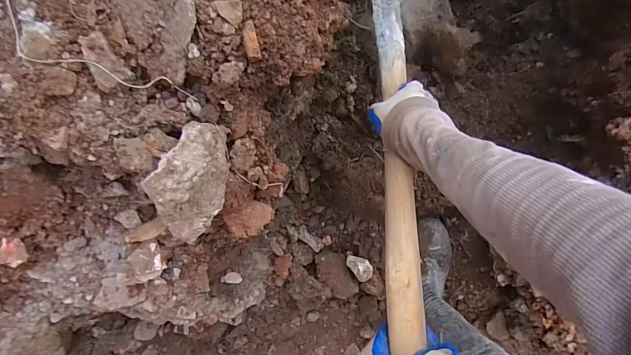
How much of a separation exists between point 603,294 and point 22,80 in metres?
0.56

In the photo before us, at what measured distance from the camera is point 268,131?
20.48 inches

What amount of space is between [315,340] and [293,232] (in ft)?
1.05

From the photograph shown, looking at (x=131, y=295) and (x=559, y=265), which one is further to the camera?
(x=131, y=295)

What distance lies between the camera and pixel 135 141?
0.40 metres

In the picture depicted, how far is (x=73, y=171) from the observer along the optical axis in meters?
0.52

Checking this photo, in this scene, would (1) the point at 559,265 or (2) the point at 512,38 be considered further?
(2) the point at 512,38

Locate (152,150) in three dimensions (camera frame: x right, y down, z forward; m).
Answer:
(-0.176, -0.029, 0.391)

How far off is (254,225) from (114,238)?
0.26 metres

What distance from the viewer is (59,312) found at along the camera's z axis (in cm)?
70.3

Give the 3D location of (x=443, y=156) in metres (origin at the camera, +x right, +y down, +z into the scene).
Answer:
(0.130, -0.021, 0.368)

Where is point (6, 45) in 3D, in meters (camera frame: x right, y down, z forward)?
(-0.345, -0.147, 0.405)

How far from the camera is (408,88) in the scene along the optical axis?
1.531 ft

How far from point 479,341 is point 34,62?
2.359 ft

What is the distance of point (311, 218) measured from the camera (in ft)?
2.66

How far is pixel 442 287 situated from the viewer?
2.624ft

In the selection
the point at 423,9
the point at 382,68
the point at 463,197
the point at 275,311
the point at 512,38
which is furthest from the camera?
the point at 275,311

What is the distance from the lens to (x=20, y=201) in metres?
0.53

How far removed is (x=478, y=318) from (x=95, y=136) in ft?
2.74

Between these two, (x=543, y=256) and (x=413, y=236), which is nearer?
(x=543, y=256)

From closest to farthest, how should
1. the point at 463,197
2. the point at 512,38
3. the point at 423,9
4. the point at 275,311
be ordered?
the point at 463,197
the point at 423,9
the point at 512,38
the point at 275,311

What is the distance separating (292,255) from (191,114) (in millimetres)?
440

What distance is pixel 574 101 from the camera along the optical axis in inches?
22.15
